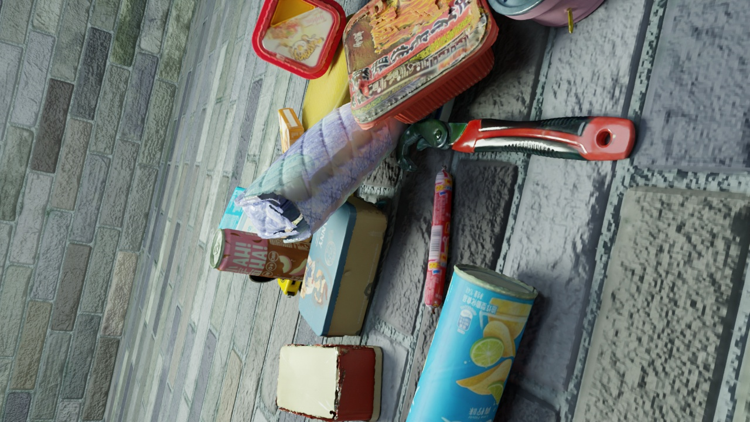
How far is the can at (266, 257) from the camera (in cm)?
74.5
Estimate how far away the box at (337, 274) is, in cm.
66.5
